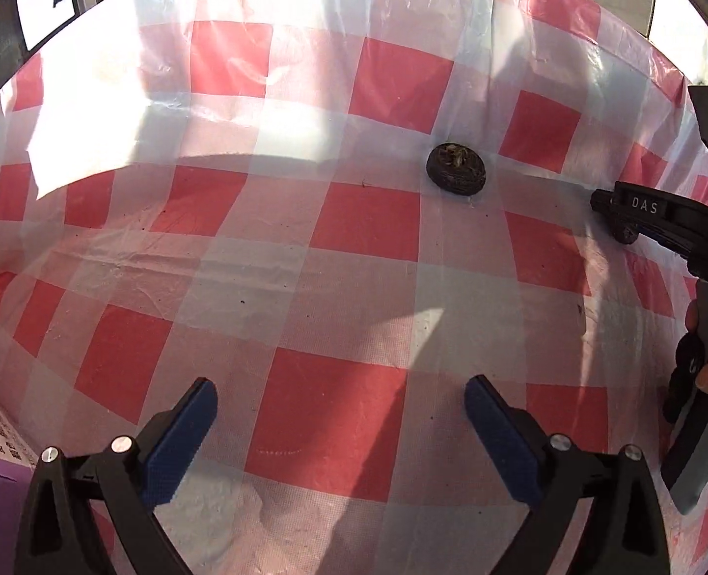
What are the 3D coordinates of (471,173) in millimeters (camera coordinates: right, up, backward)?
(72, 71, -168)

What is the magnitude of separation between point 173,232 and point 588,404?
253 millimetres

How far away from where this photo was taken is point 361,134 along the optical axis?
7.21 inches

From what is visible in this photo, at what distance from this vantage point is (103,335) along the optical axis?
0.125 m

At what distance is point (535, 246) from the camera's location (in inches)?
6.31

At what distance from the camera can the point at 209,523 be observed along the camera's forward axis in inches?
3.27

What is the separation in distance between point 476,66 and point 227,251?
0.187 m

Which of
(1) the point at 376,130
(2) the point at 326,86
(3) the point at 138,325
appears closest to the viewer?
(3) the point at 138,325

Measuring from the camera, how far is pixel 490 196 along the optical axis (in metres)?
0.181

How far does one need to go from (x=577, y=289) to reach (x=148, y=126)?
0.308 meters

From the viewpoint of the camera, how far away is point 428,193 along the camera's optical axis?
0.180 meters

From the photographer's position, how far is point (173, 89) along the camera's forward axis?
0.487ft

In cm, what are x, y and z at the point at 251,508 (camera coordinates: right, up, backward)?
(-3.9, -8.5, -8.9)

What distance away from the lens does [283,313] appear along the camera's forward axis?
13.5 cm

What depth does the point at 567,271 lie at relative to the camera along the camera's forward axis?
0.496 ft

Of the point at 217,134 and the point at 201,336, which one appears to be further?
the point at 217,134

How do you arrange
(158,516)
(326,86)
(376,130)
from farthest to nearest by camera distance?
(376,130)
(326,86)
(158,516)

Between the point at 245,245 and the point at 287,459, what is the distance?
0.110 metres

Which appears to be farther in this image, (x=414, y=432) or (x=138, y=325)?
(x=138, y=325)

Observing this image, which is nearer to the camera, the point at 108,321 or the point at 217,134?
the point at 108,321

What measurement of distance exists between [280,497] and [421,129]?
8.49 inches

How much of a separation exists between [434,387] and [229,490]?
0.309ft

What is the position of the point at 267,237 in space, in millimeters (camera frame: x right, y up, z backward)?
(-47, 27, -159)
